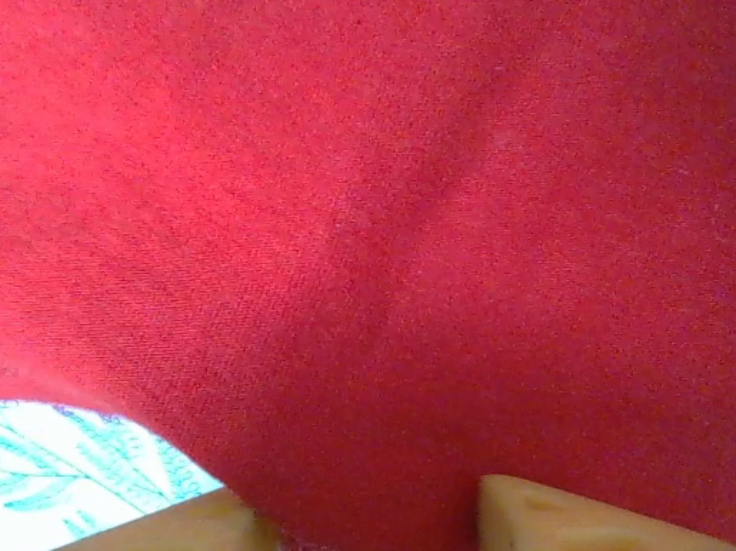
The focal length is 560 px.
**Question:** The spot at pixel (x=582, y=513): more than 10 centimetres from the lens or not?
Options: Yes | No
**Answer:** No

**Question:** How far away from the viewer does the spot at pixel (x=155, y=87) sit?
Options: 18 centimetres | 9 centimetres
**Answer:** 9 centimetres

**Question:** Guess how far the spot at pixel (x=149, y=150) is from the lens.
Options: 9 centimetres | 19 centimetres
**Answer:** 9 centimetres

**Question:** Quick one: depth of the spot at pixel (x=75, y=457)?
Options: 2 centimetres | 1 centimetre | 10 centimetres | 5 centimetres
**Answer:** 10 centimetres

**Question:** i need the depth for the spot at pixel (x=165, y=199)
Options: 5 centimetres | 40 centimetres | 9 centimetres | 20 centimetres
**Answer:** 9 centimetres

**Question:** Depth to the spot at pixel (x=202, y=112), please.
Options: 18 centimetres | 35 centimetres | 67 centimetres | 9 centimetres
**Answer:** 9 centimetres

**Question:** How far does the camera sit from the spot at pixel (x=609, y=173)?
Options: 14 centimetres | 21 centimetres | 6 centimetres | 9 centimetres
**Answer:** 9 centimetres

